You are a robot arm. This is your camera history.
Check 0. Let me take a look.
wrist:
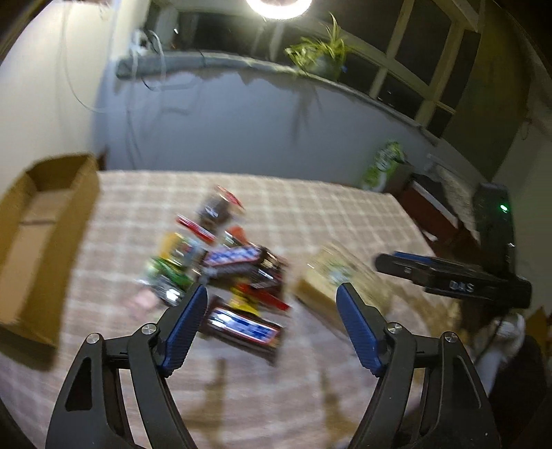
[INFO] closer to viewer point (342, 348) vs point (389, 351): Point (389, 351)
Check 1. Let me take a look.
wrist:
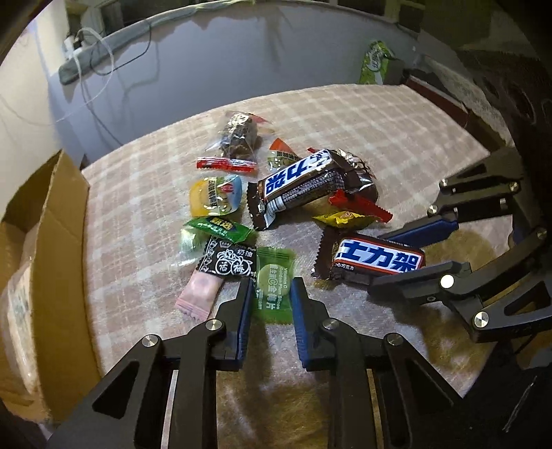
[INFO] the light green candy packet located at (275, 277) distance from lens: 124 mm
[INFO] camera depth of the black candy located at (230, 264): 130 mm
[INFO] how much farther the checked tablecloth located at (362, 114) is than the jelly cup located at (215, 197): 96 mm
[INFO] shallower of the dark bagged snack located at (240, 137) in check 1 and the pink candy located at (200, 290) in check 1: The pink candy
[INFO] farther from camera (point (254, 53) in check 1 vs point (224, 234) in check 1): Point (254, 53) in check 1
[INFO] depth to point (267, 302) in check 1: 118 mm
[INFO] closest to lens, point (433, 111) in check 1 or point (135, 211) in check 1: Point (135, 211) in check 1
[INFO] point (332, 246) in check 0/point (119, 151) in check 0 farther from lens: Point (119, 151) in check 0
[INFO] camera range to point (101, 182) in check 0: 259 mm
